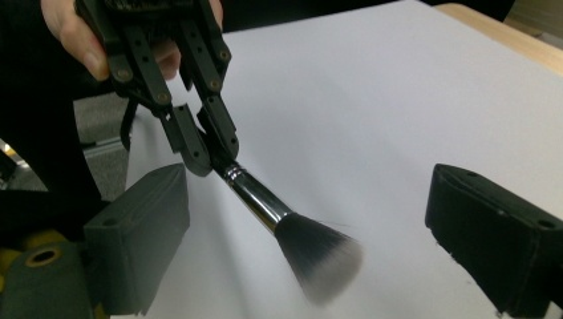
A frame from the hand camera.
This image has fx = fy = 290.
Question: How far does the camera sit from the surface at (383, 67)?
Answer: Close to 37.8 cm.

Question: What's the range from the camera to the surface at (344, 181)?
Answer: Maybe 25.5 cm.

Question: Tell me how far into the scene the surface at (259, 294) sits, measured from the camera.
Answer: 19.5 cm, roughly.

